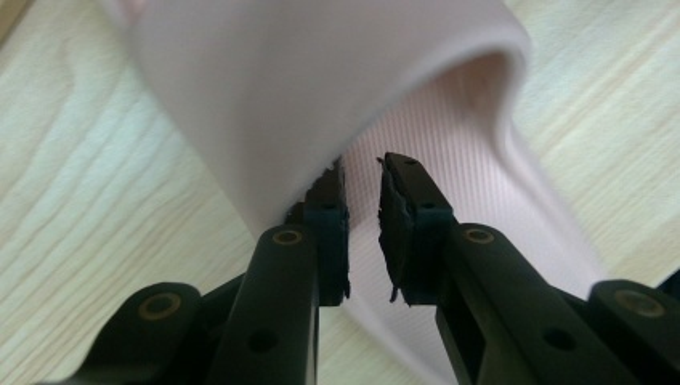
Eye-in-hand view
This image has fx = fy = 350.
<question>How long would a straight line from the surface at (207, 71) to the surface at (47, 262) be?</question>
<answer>11.9 cm.</answer>
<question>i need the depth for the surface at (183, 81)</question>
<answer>13.1 cm.</answer>
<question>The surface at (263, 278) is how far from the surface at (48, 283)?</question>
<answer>15.6 cm.</answer>
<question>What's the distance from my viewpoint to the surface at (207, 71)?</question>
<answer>12.7 cm.</answer>
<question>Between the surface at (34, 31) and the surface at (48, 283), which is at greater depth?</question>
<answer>The surface at (48, 283).</answer>
